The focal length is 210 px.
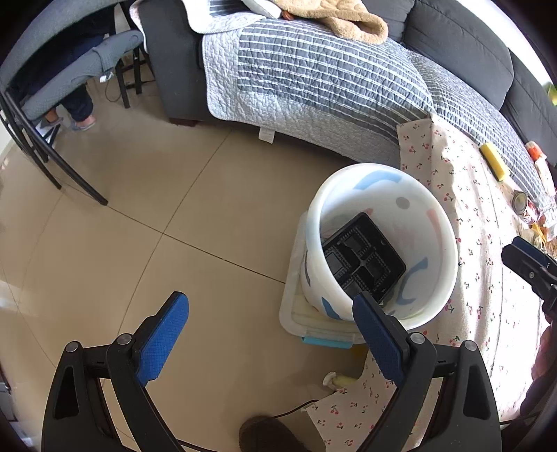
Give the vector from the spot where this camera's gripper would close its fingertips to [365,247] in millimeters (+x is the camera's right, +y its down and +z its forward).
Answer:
(142, -15, 174)

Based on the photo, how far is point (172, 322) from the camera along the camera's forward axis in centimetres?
8.5

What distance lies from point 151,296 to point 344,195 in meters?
0.450

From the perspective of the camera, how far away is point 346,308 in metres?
0.158

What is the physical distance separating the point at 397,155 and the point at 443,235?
0.321 m

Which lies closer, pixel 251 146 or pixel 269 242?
pixel 269 242

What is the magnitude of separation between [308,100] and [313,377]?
0.610 m

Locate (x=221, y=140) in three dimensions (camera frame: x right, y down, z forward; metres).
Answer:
(-0.161, -0.299, 0.618)

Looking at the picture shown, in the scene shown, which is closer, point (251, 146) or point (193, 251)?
point (193, 251)

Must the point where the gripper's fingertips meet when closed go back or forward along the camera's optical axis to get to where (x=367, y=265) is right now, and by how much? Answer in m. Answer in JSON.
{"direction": "forward", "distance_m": 0.164}

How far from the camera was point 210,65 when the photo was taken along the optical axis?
0.377 m

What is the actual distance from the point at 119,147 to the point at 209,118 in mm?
381

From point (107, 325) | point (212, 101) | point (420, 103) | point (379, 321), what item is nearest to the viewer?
point (379, 321)

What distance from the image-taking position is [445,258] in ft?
0.608

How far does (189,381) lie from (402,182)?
529mm

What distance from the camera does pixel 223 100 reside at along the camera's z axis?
474 mm

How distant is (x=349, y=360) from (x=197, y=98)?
0.790 metres

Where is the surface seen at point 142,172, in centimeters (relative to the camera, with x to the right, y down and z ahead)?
(-40.4, -19.4, 55.7)

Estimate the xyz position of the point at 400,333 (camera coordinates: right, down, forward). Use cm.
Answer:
(5.1, 3.9, 6.7)

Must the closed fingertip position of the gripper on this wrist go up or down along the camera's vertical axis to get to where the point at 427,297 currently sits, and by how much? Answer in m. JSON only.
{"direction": "down", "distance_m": 0.035}

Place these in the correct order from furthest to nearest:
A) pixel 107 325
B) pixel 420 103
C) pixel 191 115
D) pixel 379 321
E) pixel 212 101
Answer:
pixel 191 115
pixel 212 101
pixel 107 325
pixel 420 103
pixel 379 321

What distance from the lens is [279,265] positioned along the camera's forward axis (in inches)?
18.80

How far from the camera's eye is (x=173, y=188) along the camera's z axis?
54.0 cm

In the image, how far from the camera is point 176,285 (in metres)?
0.441

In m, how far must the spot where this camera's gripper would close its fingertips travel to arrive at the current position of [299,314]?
0.212

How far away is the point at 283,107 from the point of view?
44.7cm

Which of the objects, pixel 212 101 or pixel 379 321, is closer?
pixel 379 321
